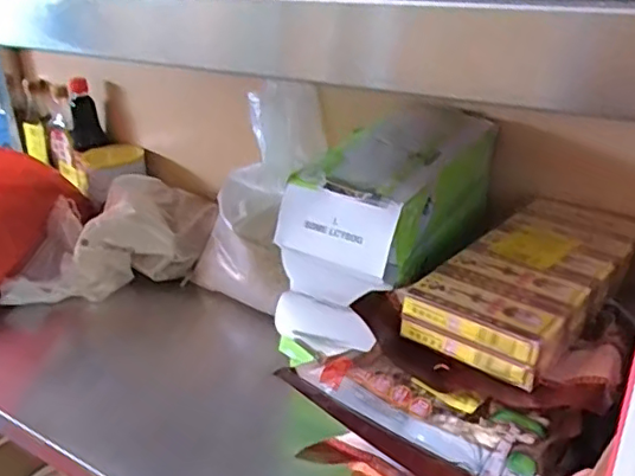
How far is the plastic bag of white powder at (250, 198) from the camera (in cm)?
88.7
